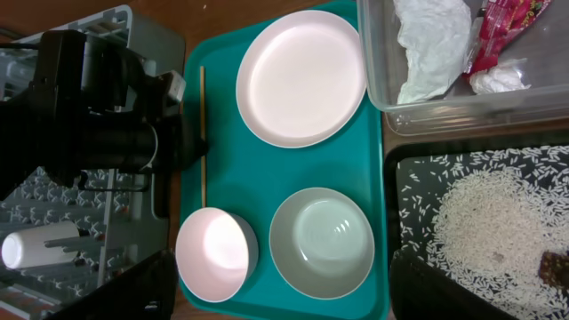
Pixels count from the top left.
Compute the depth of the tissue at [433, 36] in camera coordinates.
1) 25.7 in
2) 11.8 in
2) 11.8 in
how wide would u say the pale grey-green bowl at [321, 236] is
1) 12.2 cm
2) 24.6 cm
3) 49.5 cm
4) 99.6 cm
1) 12.2 cm
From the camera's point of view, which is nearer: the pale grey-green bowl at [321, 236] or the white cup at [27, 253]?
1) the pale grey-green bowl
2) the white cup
1) the pale grey-green bowl
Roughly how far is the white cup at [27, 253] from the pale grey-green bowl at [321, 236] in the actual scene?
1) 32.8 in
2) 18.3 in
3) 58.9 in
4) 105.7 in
2) 18.3 in
